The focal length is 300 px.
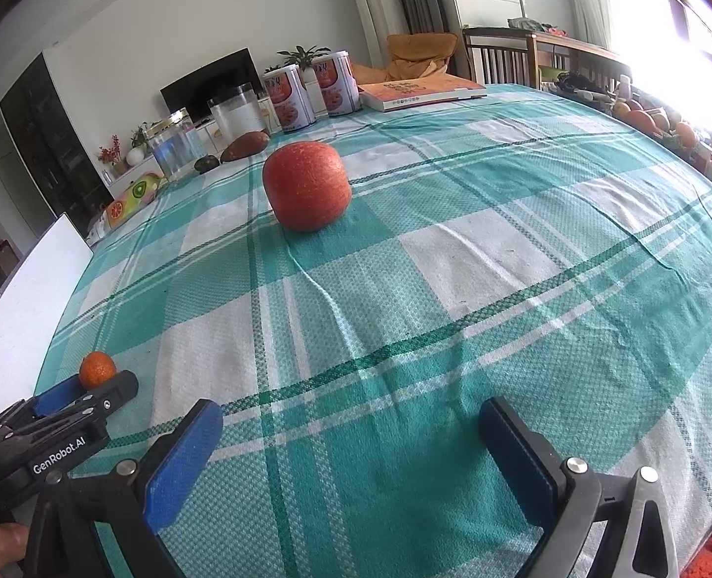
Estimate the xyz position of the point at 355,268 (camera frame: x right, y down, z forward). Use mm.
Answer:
(0, -12, 182)

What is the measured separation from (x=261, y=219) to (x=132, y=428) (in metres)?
0.196

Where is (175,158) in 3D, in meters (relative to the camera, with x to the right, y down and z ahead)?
(-0.318, -0.240, 0.437)

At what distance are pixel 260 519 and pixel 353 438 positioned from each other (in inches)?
2.09

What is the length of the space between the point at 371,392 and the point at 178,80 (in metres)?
3.072

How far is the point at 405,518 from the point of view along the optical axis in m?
0.084

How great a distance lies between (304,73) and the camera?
216.3 centimetres

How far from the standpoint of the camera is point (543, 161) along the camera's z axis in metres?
0.240

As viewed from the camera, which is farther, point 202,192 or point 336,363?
point 202,192

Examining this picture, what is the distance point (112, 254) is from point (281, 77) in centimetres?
38.1

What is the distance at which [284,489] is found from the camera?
100mm

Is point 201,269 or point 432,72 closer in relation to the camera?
point 201,269

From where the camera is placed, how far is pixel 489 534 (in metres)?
0.072

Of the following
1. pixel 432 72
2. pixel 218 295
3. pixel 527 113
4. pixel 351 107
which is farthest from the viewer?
pixel 432 72

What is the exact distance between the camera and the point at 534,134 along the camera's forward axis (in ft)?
0.941

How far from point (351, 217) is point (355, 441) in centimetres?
16.5

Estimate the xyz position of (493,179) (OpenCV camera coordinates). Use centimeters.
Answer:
(11.6, -9.5, 22.7)

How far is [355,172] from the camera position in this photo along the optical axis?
0.283 m

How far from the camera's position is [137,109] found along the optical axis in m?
1.921

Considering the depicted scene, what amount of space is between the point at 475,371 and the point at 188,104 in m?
3.064

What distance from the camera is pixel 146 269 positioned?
265mm

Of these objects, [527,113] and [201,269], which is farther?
[527,113]

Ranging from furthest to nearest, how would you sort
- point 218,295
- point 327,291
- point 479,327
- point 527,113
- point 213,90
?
point 213,90 > point 527,113 > point 218,295 > point 327,291 > point 479,327
